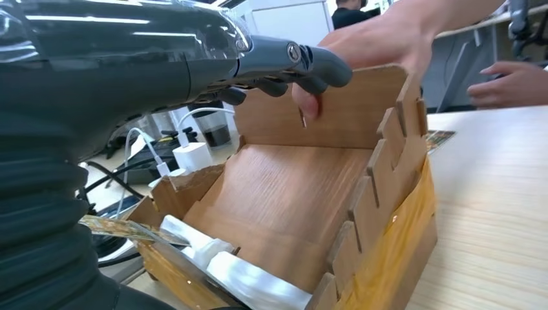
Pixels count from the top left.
> Quick one: depth of the point at (403, 55)?
A) 97 mm B) 202 mm
B)
